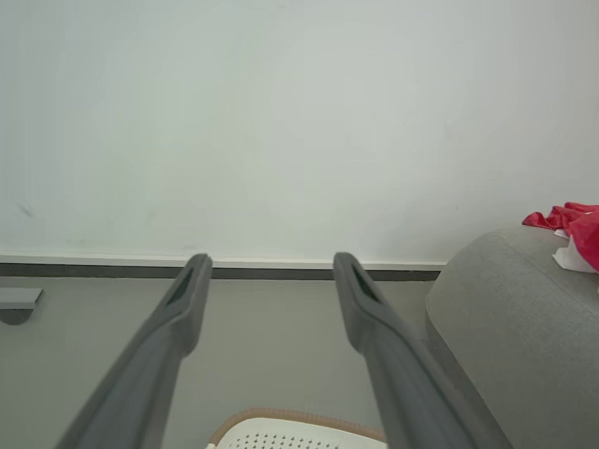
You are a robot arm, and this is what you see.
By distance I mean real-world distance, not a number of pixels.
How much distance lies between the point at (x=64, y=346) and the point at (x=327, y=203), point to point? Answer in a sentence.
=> My estimate is 64.6cm.
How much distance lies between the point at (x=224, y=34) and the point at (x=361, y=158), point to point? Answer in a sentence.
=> My estimate is 37.0cm.
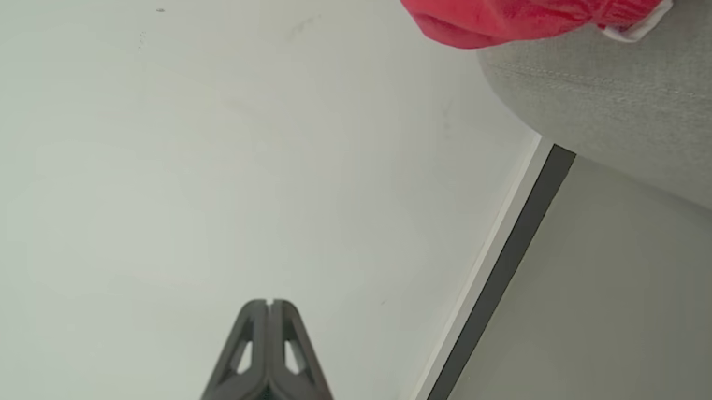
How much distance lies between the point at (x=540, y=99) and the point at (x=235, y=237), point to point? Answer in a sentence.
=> My estimate is 44.7cm.
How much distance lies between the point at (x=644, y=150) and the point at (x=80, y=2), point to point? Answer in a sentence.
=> My estimate is 56.3cm.
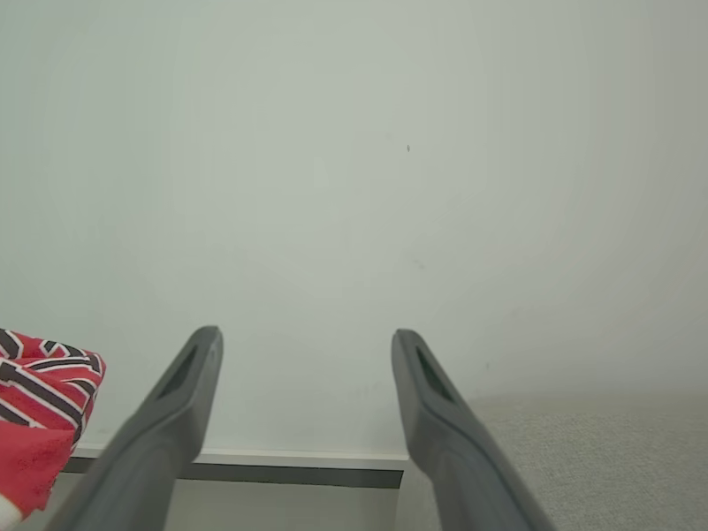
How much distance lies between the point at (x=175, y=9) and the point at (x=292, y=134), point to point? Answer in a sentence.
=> My estimate is 22.1cm.
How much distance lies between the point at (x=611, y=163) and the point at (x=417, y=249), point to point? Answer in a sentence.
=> My estimate is 28.8cm.
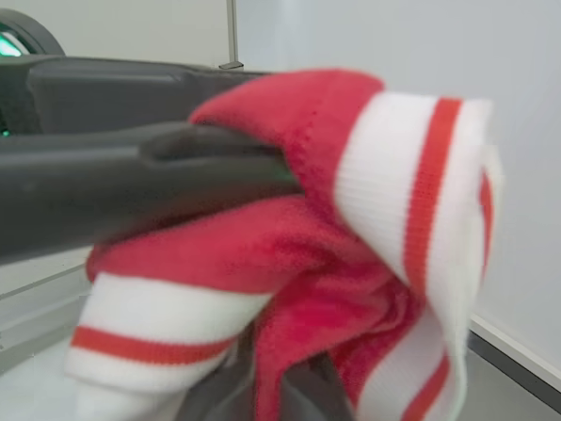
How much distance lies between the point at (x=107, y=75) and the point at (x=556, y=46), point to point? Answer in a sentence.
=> My estimate is 62.7cm.
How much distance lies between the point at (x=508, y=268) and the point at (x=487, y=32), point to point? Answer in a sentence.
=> My estimate is 34.6cm.
